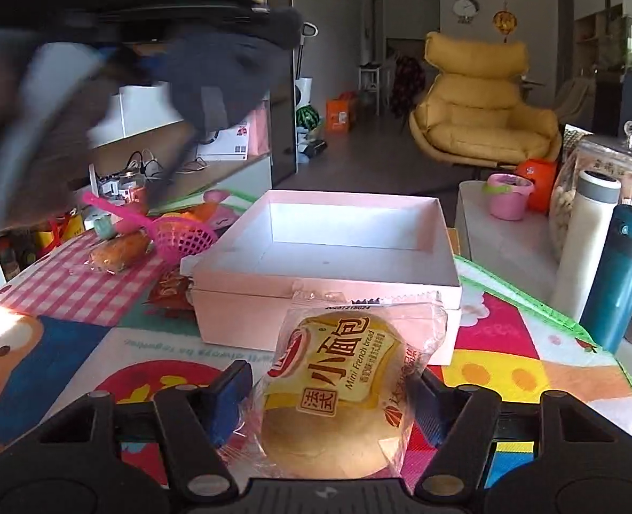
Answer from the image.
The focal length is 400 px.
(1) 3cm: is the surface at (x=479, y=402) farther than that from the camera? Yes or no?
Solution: Yes.
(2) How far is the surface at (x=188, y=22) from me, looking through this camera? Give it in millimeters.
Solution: Approximately 149mm.
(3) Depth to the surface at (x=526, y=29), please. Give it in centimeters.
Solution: Approximately 392.7cm.
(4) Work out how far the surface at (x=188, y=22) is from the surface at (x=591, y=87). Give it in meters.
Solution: Approximately 4.135m.
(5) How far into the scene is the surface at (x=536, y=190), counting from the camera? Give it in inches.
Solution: Approximately 33.4in.
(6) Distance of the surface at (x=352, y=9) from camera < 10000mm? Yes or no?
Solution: Yes.
